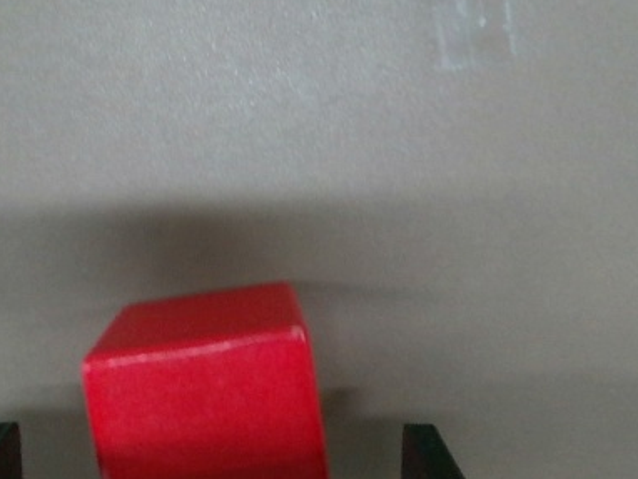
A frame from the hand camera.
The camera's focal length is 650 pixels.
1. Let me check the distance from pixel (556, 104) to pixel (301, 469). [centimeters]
Approximately 12.3 centimeters
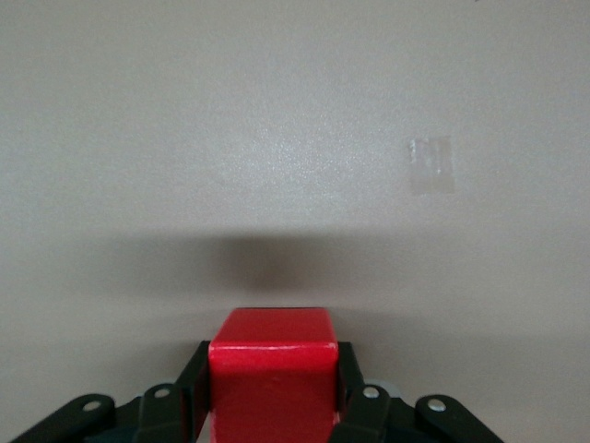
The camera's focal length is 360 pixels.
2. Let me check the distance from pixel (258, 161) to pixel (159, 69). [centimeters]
Approximately 6.7 centimeters
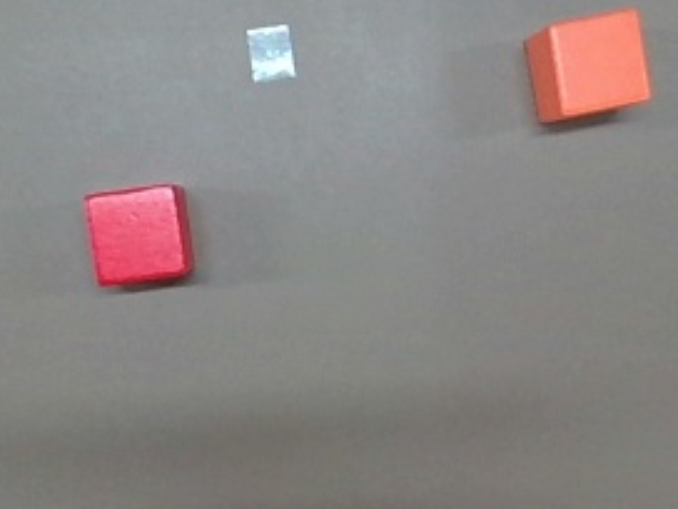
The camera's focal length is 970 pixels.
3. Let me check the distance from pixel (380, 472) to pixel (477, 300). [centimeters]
Approximately 11.9 centimeters
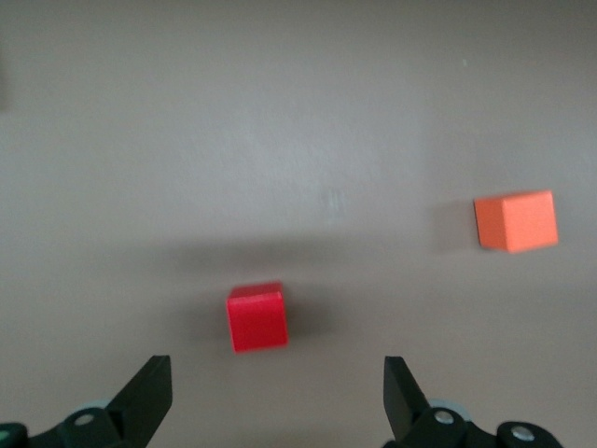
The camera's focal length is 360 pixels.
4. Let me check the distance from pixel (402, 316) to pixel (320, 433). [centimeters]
Approximately 15.1 centimeters
